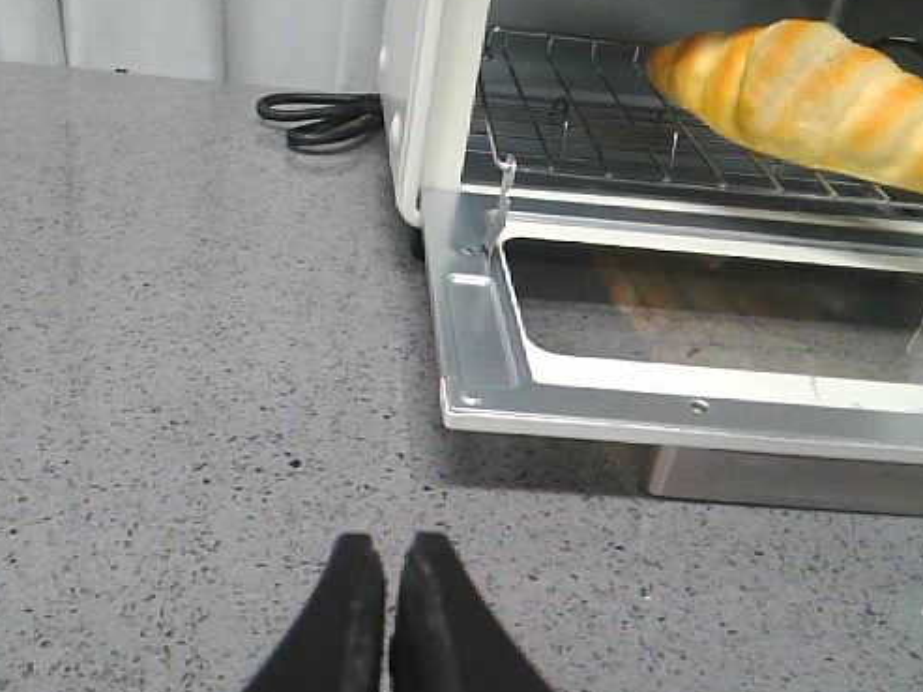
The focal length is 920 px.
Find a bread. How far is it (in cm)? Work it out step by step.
Pixel: (809, 96)
Edges: (809, 165), (848, 40)
Size in pixels = sqrt((848 - 809)^2 + (165 - 40)^2) = 131 px
Real size: about 5.1 cm
Depth = focal length * real size / size in pixels = 920 * 5.1 / 131 = 35.8 cm
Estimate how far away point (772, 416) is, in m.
0.30
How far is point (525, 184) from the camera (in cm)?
43.5
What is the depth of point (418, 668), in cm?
8.5
